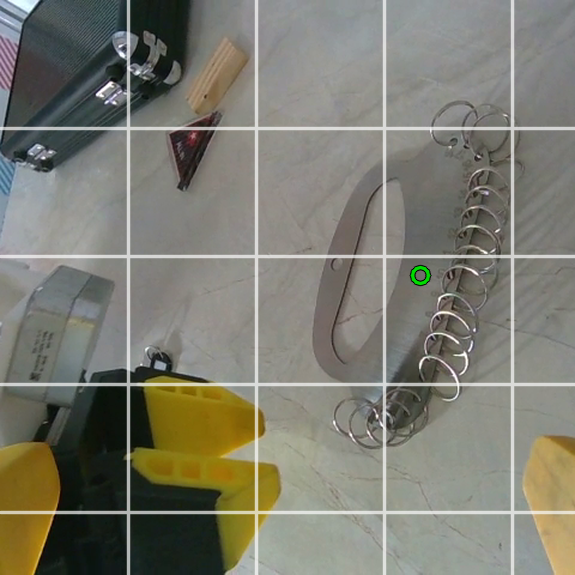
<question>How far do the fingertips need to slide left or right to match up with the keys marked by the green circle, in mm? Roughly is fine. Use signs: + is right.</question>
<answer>67</answer>
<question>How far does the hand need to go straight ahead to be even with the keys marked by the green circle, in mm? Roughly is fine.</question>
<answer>148</answer>
